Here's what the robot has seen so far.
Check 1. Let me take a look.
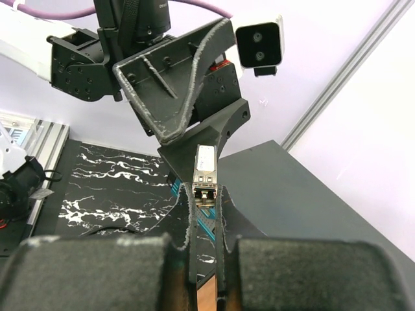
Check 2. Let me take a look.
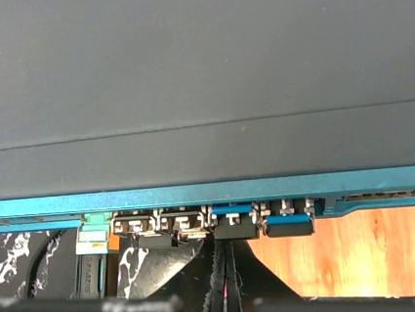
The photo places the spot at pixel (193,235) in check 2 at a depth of 12 cm.
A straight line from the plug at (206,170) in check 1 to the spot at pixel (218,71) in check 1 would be 12 cm long.
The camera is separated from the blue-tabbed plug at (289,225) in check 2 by 10 cm.
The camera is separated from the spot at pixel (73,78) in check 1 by 28 cm.
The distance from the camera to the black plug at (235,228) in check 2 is 10 cm.
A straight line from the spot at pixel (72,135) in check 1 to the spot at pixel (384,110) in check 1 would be 89 cm long.
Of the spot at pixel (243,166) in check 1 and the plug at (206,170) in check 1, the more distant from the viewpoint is the spot at pixel (243,166) in check 1.
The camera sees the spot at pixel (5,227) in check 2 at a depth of 15 cm.
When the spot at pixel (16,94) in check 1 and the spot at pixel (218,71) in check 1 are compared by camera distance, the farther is the spot at pixel (16,94) in check 1.
